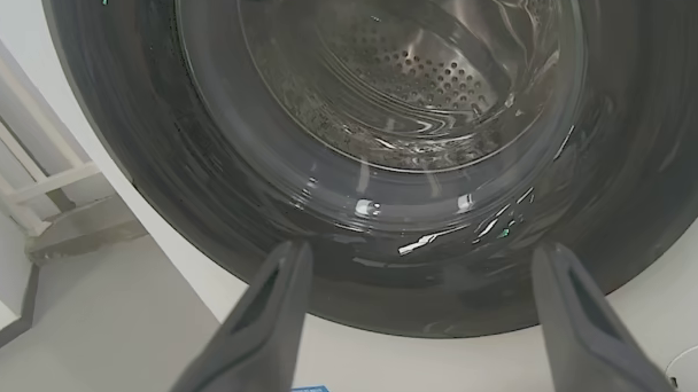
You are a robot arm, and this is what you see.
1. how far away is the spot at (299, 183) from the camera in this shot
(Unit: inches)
18.7 inches from the camera.
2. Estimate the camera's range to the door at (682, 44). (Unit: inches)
11.3 inches from the camera.
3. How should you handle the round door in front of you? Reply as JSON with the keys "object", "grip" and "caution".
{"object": "round washing machine door", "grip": "hold it by the rim or handle recess and swing it gently on its hinge", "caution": "do not force it if it is locked, and avoid scraping the glossy surface"}
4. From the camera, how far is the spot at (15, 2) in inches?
That's 17.2 inches.
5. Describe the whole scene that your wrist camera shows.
You are facing the front of a white washing machine, with your two grey gripper fingers pointing at its dark, round door. A perforated metal drum shows through the clear middle of the door. To the left there is a grey floor and some pale framework by the wall.
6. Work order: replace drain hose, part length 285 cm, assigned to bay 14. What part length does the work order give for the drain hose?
The work order gives a part length of 285 cm.
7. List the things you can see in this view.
I can see a white washing machine with a dark round door, a perforated metal drum, two grey gripper fingers, a grey floor and a pale frame on the left.
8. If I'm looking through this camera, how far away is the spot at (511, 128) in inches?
16.1 inches.
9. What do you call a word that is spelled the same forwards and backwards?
A word that reads the same in both directions is called a palindrome.
